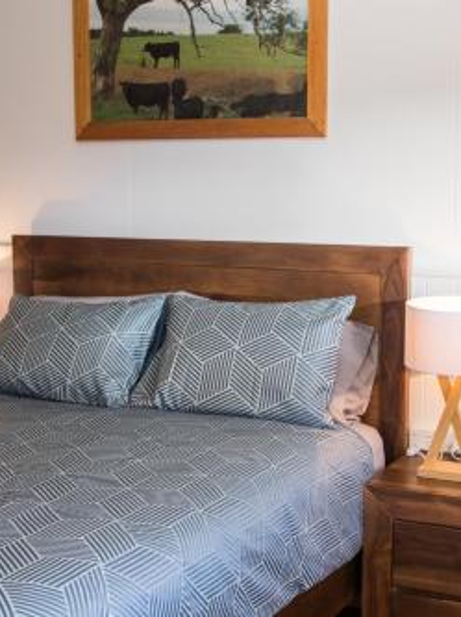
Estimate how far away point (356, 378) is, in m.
3.154
